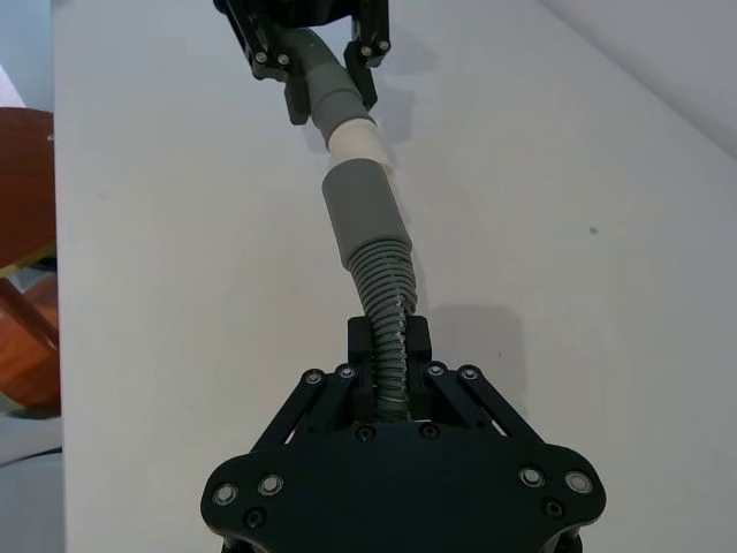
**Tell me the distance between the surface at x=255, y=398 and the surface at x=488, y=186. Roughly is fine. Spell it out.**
Nineteen centimetres

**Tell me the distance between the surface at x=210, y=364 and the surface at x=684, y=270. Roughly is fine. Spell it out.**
Twenty-five centimetres

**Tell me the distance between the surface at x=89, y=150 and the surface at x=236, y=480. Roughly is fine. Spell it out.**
Twenty-eight centimetres

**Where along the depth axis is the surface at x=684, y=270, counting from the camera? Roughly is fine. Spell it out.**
Twenty-four centimetres

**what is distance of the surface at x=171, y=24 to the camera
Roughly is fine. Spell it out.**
Thirty-nine centimetres

